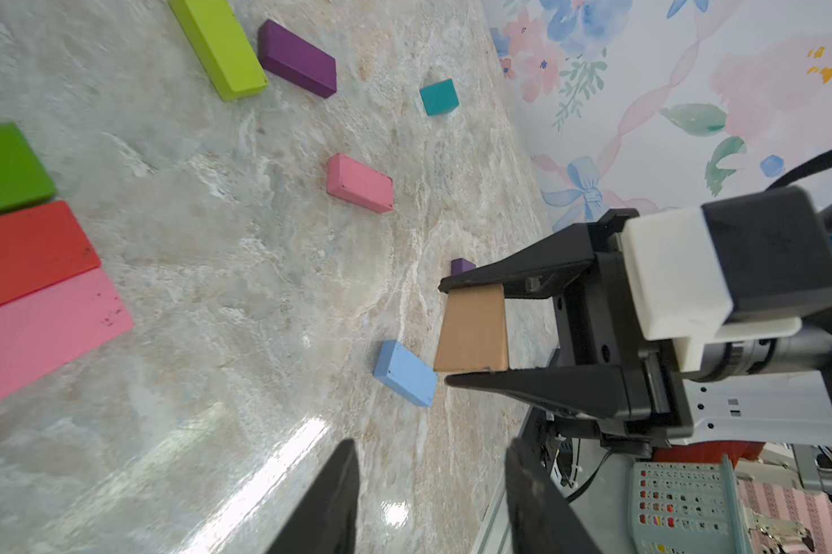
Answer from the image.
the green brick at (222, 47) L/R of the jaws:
left
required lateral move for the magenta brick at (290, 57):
left
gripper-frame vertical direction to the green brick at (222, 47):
up
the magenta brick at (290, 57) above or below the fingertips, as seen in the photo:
above
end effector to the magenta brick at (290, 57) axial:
237 millimeters
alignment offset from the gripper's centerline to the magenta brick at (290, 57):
left: 104 millimeters, up: 74 millimeters
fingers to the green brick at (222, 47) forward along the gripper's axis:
195 millimeters
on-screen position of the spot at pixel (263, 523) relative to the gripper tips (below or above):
below
